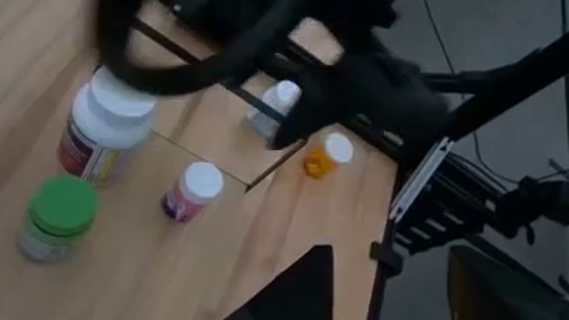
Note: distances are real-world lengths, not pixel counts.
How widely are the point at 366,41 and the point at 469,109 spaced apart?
1.610 feet

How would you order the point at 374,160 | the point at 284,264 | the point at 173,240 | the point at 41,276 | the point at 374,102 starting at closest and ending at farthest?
1. the point at 374,102
2. the point at 41,276
3. the point at 173,240
4. the point at 284,264
5. the point at 374,160

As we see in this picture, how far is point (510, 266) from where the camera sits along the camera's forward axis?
224.7 cm

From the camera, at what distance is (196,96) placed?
26.76 inches

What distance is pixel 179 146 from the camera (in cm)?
63.5

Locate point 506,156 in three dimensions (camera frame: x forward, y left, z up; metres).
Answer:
(2.724, -1.289, 0.020)

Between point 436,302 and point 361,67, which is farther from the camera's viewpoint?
point 436,302

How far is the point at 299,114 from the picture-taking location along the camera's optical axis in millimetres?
279

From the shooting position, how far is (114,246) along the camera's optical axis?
501 millimetres

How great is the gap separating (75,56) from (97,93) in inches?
9.24

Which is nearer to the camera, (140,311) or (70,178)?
(70,178)

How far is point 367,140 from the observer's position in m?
0.806

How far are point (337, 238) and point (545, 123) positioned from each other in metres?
2.972

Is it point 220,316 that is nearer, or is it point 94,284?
point 94,284

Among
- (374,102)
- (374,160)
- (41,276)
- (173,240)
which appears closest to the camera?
(374,102)

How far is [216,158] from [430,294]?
152.9cm

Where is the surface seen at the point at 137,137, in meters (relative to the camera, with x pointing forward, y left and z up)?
(0.439, 0.123, 0.019)

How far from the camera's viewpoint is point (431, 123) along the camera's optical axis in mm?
234

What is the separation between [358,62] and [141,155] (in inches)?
14.79

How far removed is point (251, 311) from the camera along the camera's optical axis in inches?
2.84

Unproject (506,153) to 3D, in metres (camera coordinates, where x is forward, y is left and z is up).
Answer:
(2.731, -1.293, 0.038)

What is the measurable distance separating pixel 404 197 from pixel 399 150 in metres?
0.091

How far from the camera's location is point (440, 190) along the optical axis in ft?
2.772
